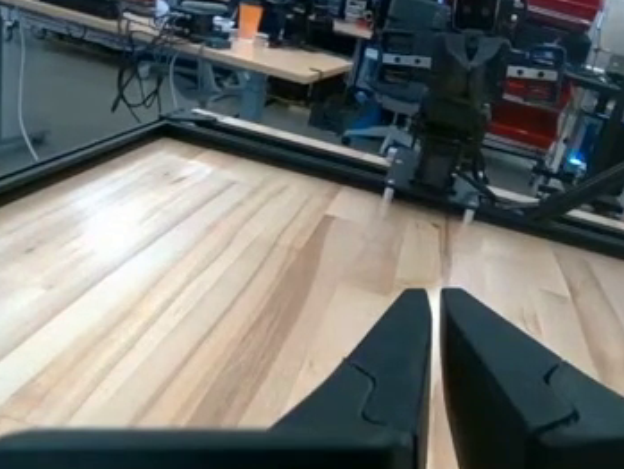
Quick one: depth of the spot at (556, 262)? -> From the lens, the spot at (556, 262) is about 65.1 centimetres away.
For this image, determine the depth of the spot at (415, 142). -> Seen from the camera, the spot at (415, 142) lies at a depth of 74.0 centimetres.
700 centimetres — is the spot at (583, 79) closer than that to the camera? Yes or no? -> Yes
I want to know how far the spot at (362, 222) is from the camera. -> The distance between the lens and the spot at (362, 222) is 64.4 centimetres.
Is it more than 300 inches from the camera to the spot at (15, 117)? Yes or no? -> No
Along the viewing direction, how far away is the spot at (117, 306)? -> The estimated depth of the spot at (117, 306) from the camera is 42.0 centimetres.
